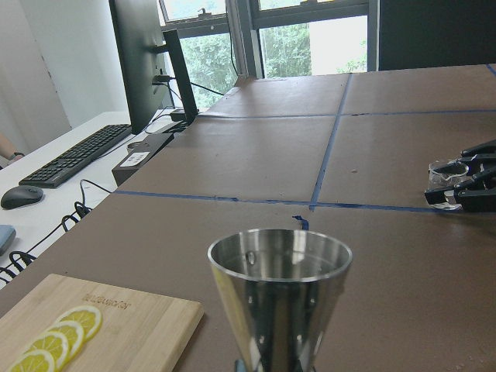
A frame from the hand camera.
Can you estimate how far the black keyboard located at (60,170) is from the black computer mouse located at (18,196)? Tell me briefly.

Around 0.161 metres.

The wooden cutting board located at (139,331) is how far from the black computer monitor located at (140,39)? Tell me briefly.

The distance is about 0.757 metres.

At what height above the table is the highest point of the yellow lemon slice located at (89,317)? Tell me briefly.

It reaches 0.022 metres.

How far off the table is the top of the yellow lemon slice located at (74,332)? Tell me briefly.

It reaches 0.028 metres.

